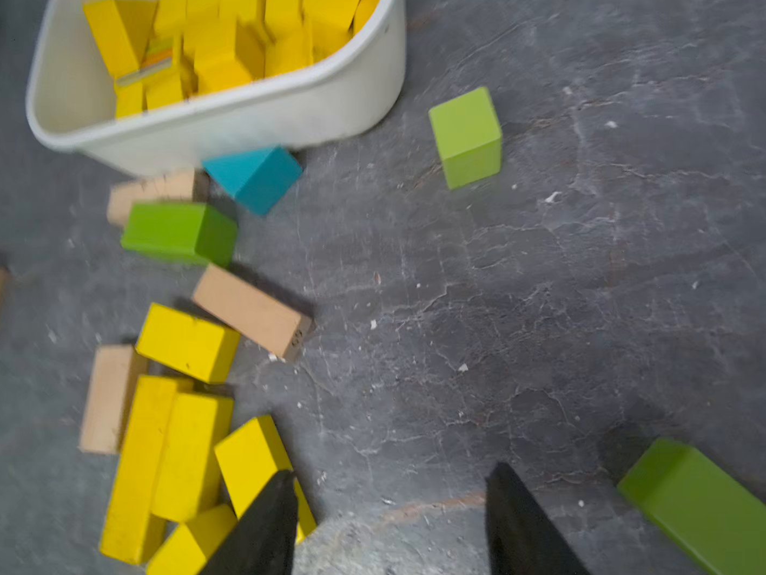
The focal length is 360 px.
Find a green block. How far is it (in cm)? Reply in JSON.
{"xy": [765, 564], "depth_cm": 11.7}
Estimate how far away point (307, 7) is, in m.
0.233
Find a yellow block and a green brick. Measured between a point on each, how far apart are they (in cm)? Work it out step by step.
Yellow block: pixel (134, 530), depth ≈ 19.9 cm
Green brick: pixel (181, 232), depth ≈ 21.8 cm
Difference in the image plane ≈ 15.6 cm
Depth difference = 21.8 - 19.9 = 1.9 cm
Total distance = sqrt(difference in the image plane^2 + depth difference^2) = sqrt(15.6^2 + 1.9^2) = 15.7 cm
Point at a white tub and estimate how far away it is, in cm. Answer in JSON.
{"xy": [311, 106], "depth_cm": 19.2}
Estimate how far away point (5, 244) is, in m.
0.311
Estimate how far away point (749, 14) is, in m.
0.185
